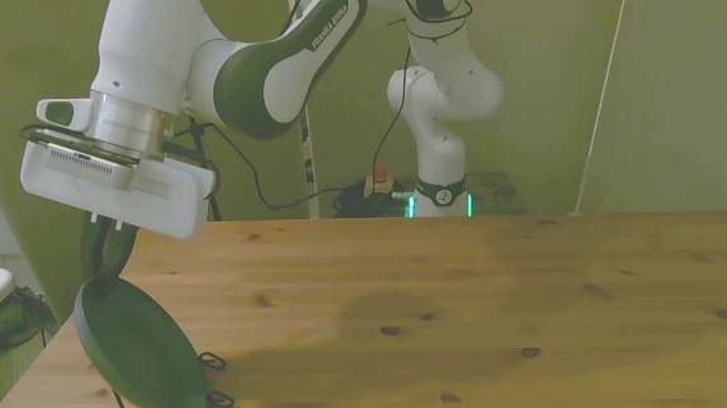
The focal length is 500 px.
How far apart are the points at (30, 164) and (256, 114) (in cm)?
25.1
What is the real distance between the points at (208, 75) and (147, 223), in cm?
17.0
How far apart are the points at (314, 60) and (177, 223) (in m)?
0.232
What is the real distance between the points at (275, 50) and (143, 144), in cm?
16.5
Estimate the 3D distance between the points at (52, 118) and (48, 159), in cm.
4.7
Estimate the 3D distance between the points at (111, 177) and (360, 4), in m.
0.354
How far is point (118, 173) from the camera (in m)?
0.532
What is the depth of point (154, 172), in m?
0.525
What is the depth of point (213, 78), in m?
0.522
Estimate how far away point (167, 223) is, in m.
0.532
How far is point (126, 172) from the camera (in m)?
0.531
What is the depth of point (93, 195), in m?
0.535
